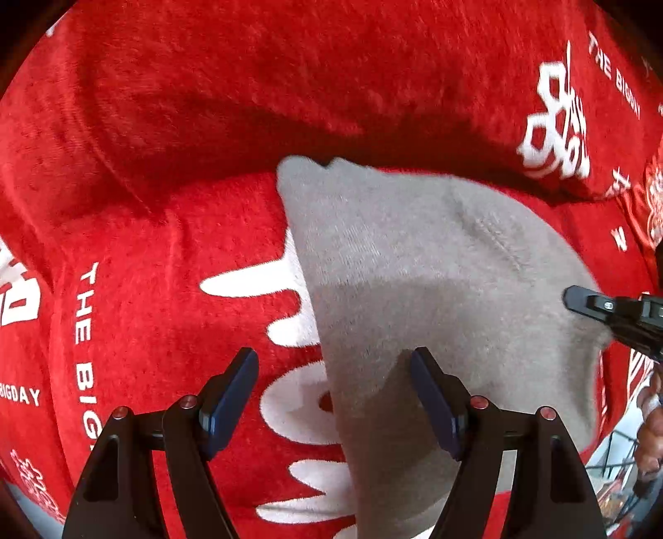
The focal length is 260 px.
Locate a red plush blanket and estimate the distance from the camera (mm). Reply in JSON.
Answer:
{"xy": [174, 125], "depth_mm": 114}

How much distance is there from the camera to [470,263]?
0.499 feet

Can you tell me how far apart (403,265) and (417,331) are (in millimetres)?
41

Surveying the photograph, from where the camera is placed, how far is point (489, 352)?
12.4 cm

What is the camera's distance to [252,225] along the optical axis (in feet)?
0.622

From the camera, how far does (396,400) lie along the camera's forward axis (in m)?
0.115

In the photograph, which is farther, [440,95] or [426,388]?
[440,95]

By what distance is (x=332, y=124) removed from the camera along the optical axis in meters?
0.149

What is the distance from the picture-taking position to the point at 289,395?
14.1 centimetres

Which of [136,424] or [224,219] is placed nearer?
[136,424]

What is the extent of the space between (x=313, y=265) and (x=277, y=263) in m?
0.038

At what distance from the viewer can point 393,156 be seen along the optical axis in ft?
0.629

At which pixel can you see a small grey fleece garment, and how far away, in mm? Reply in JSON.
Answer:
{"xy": [423, 282], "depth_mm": 143}

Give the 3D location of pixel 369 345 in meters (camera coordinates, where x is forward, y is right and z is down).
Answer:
(0.130, 0.019, 0.033)

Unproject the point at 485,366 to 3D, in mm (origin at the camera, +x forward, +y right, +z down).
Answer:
(120, 85, 47)

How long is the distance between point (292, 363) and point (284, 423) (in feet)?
0.125

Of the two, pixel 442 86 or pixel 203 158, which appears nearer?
pixel 442 86

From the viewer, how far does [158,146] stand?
12.4cm

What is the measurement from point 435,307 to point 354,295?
0.152 ft
